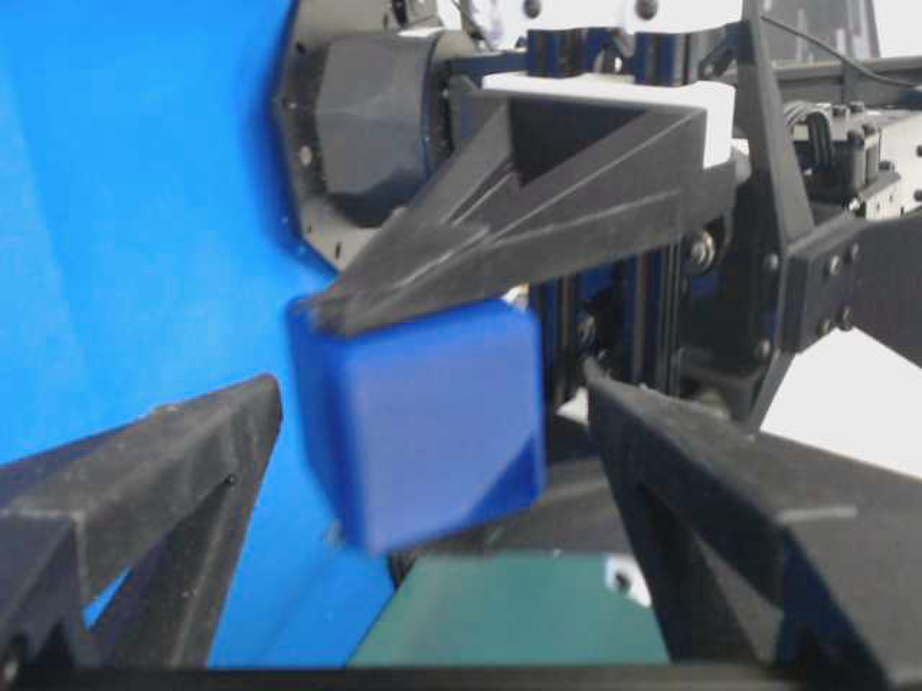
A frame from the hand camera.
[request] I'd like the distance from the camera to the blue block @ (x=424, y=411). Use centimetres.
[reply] 16.5cm
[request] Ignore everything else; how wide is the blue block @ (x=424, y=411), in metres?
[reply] 0.045m
